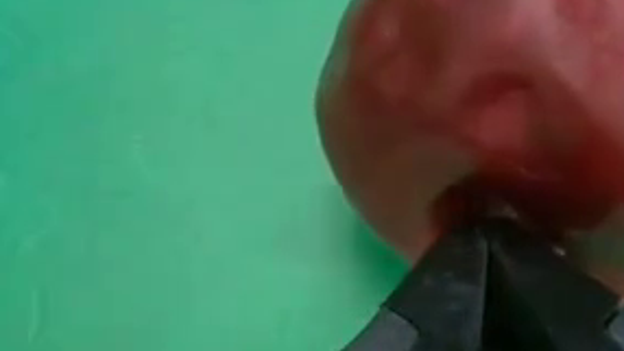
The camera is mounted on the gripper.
Prompt: Looking at this photo, is the spot at pixel (590,225) or the spot at pixel (284,236) farther from where the picture was taken?
Response: The spot at pixel (284,236).

Prompt: Looking at this photo, is the spot at pixel (485,293) or the spot at pixel (319,188) farther from where the picture was taken?
Response: The spot at pixel (319,188).

Prompt: Looking at this photo, is the spot at pixel (492,208) or the spot at pixel (295,182) farther from where the picture was taken?
Response: The spot at pixel (295,182).

